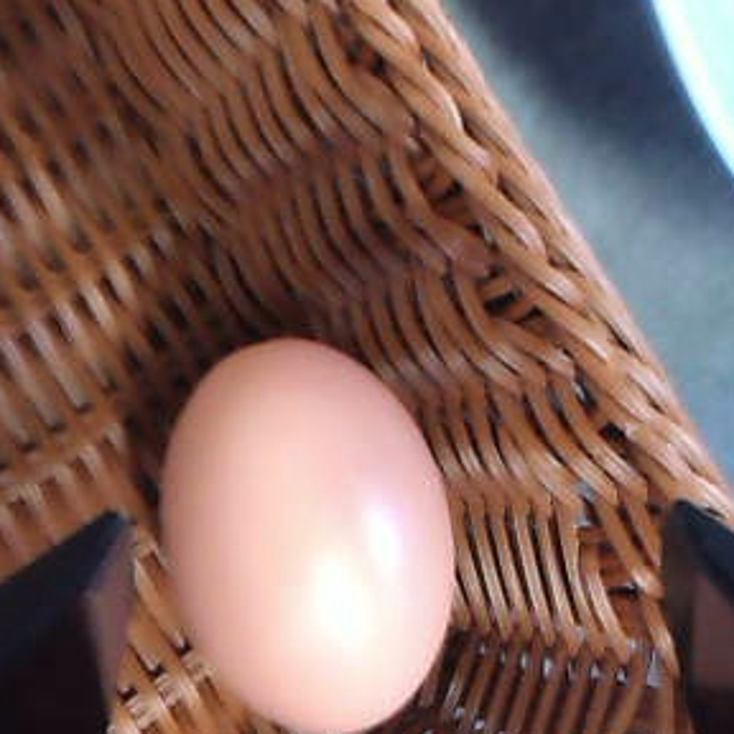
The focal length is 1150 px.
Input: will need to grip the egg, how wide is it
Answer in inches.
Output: 1.8 inches
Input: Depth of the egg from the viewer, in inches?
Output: 6.7 inches
